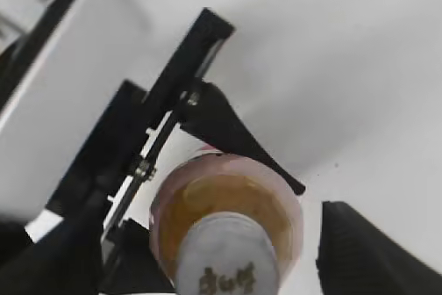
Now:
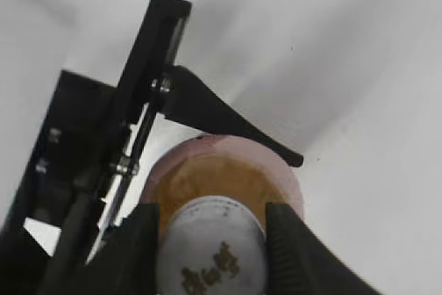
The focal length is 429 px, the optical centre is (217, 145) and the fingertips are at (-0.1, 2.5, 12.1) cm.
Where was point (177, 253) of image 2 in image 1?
[201, 259]
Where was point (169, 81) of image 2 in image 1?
[198, 95]
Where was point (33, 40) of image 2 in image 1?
[111, 40]
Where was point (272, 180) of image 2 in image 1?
[281, 205]
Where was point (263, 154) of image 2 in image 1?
[273, 179]
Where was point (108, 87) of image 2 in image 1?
[142, 91]
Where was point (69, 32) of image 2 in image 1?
[141, 38]
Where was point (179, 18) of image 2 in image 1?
[219, 39]
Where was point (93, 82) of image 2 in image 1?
[132, 86]
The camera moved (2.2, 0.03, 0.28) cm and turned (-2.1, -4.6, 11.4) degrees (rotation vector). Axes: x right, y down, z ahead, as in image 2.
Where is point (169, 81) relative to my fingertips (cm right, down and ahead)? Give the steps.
In image 1: (198, 95)
Lens distortion: small
Corrected for the turn = (198, 95) rotated by (2.1, 4.6, -11.4) degrees = (221, 81)
Shift in x = 221 - 169 = 52 px
Pixels from centre = 221 - 217 = 4 px
Depth = (focal length × move right - pixels from centre × move ahead) / shift = (429 × 2.2 - 4 × 0.28) / 52 = (943.8 - 1.12) / 52 = 942.68 / 52 = 18.1 cm
Right of the camera = (x - centre x) × depth / focal length = (169 - 217) × 18.1 / 429 = -2.0 cm
Down from the camera = (y - centre y) × depth / focal length = (81 - 145) × 18.1 / 429 = -2.7 cm
From the fingertips = (right, down, depth) - fingertips = (-2.0, -2.7, 18.1) - (-0.1, 2.5, 12.1) = (-1.9, -5.2, 6.0) cm
Between the fingers? no
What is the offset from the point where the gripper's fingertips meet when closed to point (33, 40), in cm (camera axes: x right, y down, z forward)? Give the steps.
In image 1: (111, 40)
Lens distortion: small
Corrected for the turn = (111, 40) rotated by (2.1, 4.6, -11.4) degrees = (126, 45)
Shift in x = 126 - 33 = 93 px
Pixels from centre = 126 - 217 = -91 px
Depth = (focal length × move right - pixels from centre × move ahead) / shift = (429 × 2.2 - (-91) × 0.28) / 93 = (943.8 - (-25.48)) / 93 = 969.28 / 93 = 10.4 cm
Right of the camera = (x - centre x) × depth / focal length = (33 - 217) × 10.4 / 429 = -4.5 cm
Down from the camera = (y - centre y) × depth / focal length = (40 - 145) × 10.4 / 429 = -2.5 cm
From the fingertips = (right, down, depth) - fingertips = (-4.5, -2.5, 10.4) - (-0.1, 2.5, 12.1) = (-4.4, -5.0, -1.7) cm
Between the fingers? no
